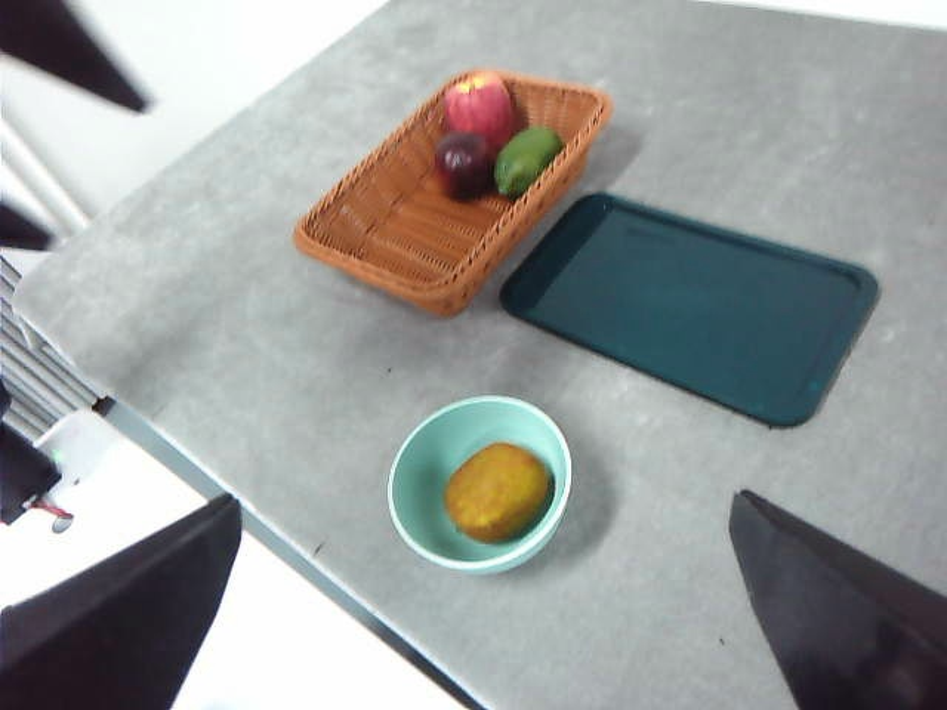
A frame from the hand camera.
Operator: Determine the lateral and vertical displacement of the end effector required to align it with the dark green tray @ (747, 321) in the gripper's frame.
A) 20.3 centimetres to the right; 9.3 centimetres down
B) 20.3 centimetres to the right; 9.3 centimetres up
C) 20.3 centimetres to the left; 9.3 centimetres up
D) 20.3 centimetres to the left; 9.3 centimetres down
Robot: A) 20.3 centimetres to the right; 9.3 centimetres down
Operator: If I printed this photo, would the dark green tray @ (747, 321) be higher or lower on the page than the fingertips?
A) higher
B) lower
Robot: A) higher
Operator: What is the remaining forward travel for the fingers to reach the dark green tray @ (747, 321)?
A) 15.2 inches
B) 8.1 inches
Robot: A) 15.2 inches
